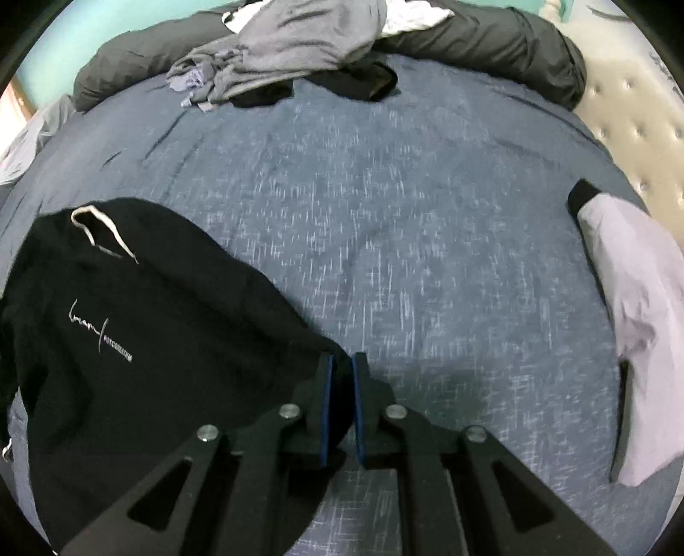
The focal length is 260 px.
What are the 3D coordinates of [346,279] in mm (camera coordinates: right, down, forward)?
(4, -12, 202)

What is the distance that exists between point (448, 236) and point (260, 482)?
228mm

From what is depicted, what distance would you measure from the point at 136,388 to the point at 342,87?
47.5 centimetres

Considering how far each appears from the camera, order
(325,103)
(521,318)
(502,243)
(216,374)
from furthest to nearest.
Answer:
1. (325,103)
2. (502,243)
3. (521,318)
4. (216,374)

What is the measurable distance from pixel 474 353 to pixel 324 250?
144 mm

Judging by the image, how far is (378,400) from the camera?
0.085 meters

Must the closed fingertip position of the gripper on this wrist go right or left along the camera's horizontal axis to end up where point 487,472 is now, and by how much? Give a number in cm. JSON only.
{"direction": "right", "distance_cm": 3.6}

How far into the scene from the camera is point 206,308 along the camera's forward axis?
165 millimetres

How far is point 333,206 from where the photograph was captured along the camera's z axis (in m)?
0.231

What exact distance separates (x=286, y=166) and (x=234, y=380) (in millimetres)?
217

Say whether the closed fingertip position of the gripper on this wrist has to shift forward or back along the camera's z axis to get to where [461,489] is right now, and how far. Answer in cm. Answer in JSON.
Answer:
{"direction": "back", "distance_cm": 7.6}

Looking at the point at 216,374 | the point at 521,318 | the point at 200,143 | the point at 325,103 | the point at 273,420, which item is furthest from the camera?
the point at 325,103

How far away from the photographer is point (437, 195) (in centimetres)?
24.0

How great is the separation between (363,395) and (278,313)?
0.290ft

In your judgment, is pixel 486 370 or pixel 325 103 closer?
pixel 486 370

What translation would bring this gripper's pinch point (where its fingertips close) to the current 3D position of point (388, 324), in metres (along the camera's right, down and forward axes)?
(0.033, -0.015, 0.059)

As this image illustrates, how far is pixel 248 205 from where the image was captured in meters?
0.230

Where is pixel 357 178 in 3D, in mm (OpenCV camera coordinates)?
(16, -117, 247)

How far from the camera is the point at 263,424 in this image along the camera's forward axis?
6.8 centimetres

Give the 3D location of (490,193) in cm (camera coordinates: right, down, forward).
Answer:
(16.7, -11.4, 24.6)

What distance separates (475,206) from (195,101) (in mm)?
498

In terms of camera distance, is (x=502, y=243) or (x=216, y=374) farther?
(x=502, y=243)

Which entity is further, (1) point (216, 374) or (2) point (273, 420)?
(1) point (216, 374)

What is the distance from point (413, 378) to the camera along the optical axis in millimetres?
172

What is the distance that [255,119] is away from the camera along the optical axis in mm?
298

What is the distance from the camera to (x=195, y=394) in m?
0.147

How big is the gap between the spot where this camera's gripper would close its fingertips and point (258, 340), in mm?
60
